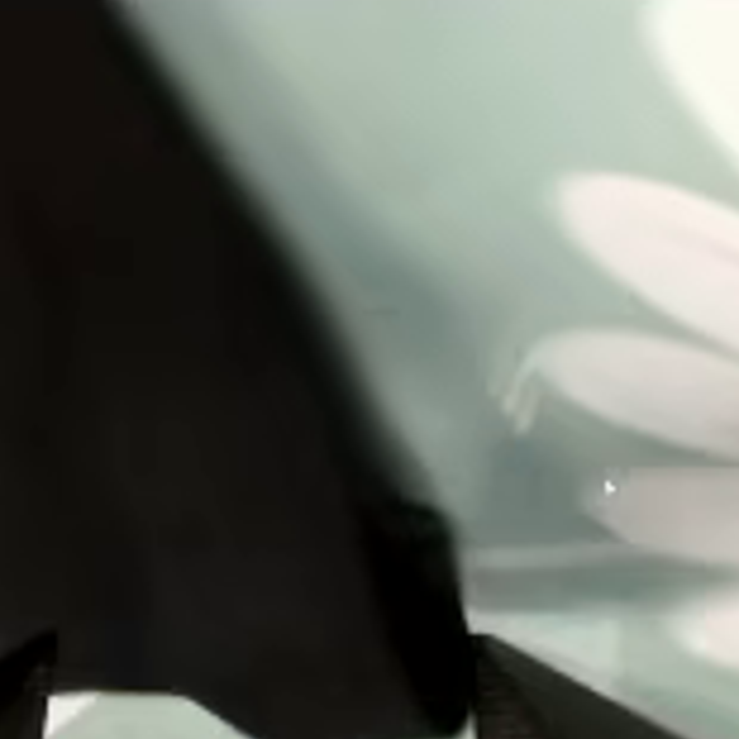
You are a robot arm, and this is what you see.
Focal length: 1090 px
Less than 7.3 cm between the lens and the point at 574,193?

No

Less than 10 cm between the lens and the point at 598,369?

No

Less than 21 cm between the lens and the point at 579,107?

Yes

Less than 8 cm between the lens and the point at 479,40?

No

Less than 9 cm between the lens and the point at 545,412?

No

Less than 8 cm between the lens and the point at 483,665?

No

